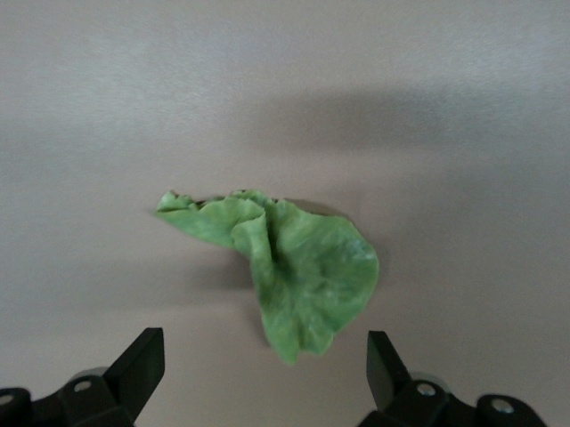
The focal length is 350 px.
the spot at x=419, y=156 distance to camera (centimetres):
20.6
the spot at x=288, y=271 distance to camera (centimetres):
22.3
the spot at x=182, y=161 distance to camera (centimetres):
20.3
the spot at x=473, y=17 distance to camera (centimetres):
18.4
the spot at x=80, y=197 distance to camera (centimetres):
20.8
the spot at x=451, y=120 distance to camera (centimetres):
20.0
